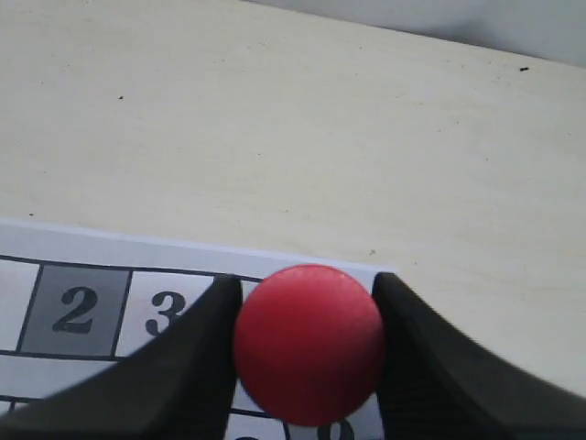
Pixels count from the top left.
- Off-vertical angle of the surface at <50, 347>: 90 deg
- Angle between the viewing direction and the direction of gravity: 19 deg
